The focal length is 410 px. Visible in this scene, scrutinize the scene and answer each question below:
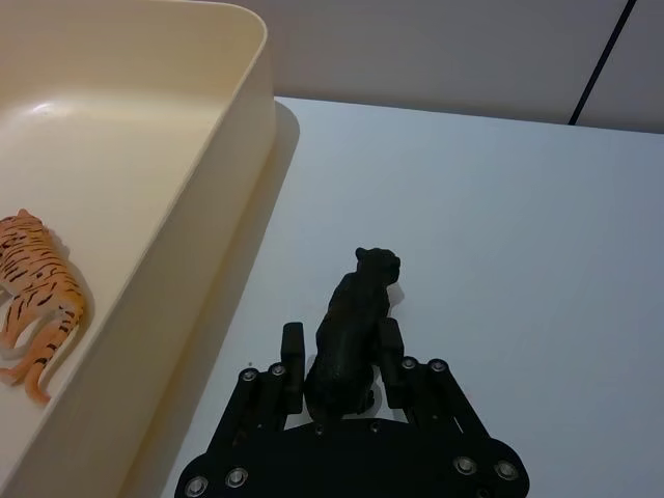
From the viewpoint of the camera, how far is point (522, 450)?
0.575 feet

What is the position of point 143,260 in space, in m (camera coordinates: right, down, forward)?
(-0.066, 0.004, 0.144)

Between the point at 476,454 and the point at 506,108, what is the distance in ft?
0.896

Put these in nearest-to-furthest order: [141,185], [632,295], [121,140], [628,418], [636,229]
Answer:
[628,418], [632,295], [636,229], [141,185], [121,140]

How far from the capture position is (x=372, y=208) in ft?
0.858

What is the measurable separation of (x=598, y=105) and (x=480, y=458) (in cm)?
28.5

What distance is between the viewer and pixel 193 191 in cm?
17.3

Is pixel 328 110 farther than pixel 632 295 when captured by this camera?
Yes

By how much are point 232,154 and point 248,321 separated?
0.088 meters

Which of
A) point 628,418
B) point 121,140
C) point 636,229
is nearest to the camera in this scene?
point 628,418

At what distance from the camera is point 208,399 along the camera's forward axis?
19.4cm

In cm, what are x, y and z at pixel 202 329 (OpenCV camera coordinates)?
(-6.8, 4.2, 21.6)

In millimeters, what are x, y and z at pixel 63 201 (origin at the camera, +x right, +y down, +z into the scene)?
(-180, -32, 273)

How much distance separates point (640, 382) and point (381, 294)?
0.426 ft

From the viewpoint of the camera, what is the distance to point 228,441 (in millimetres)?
118

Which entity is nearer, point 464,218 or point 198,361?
point 198,361

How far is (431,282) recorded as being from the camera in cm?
22.7

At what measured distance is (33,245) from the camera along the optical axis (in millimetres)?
220

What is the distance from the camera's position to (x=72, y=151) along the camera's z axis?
302 millimetres

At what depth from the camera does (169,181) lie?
0.277m

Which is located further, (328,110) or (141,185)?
(328,110)

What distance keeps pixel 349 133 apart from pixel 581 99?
6.53 inches

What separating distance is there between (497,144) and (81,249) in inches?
11.17
